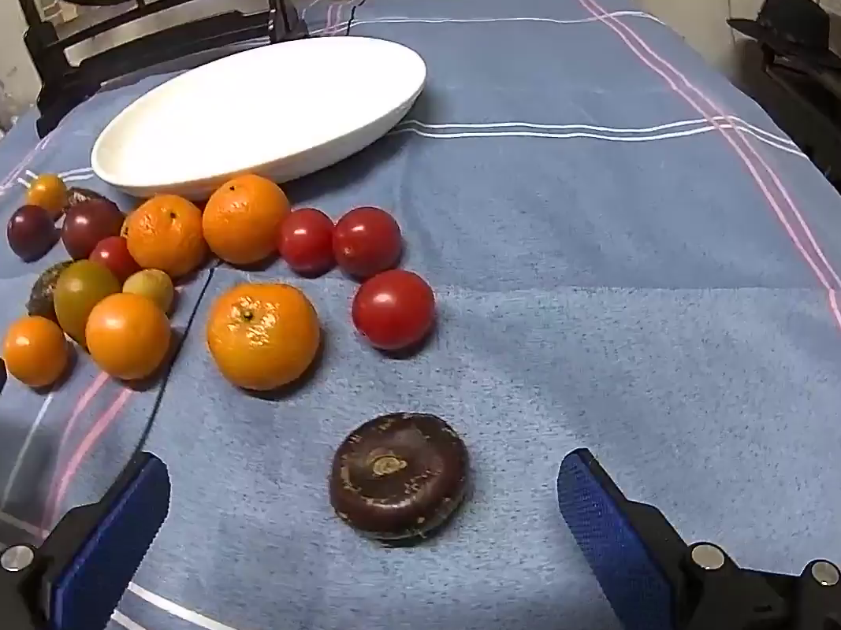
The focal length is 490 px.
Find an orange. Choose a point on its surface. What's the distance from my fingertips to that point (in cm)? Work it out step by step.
Where the fingertips would meet: pixel (370, 452), depth ≈ 12.9 cm
Orange: pixel (264, 327), depth ≈ 16.8 cm
Forward = object depth − fingertip depth = 16.8 − 12.9 = 3.9 cm
Right of the fingertips ≈ -3.7 cm
Down from the fingertips ≈ -3.3 cm
Straight-line distance = √(forward² + right² + down²) = √(3.9² + (-3.7)² + (-3.3)²) = 6.3 cm
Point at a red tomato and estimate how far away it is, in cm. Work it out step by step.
Position in the image: (395, 306)
Edge pixels: (351, 310), (434, 310)
Span in the image = 434 − 351 = 83 px
Physical span ≈ 3.0 cm
Depth = focal length × physical span / span in the image = 490 × 3.0 / 83 = 17.7 cm
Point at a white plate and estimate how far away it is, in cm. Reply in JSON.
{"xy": [281, 111], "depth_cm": 35.6}
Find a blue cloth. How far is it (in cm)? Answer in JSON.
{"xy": [658, 292], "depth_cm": 17.5}
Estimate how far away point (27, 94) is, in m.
1.248
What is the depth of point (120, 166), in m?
0.315
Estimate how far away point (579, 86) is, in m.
0.329
